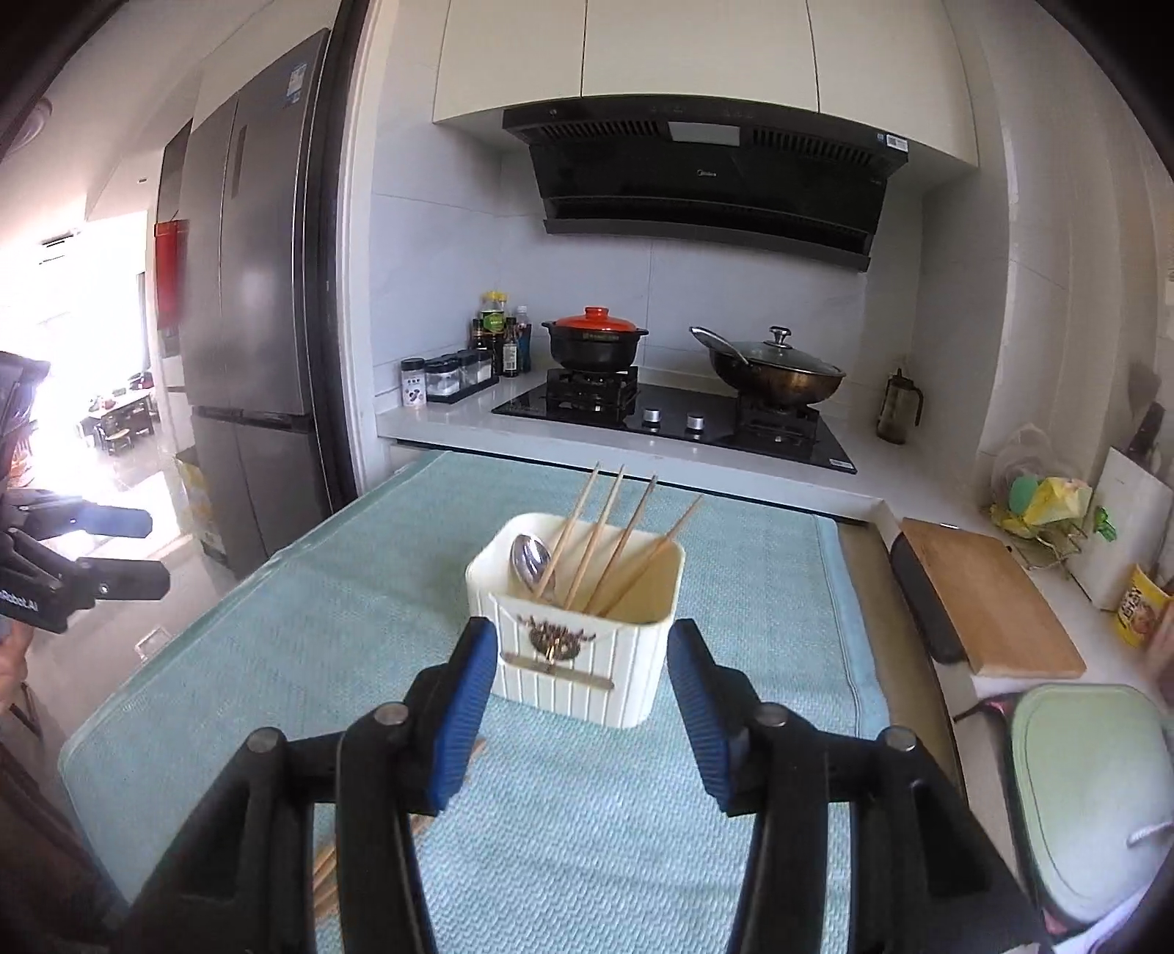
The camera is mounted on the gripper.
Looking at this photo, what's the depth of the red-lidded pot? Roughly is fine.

949 millimeters

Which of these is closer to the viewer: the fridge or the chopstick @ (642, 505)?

The chopstick

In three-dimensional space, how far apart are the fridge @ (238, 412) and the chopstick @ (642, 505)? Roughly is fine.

1194 millimeters

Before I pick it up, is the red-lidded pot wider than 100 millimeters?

Yes

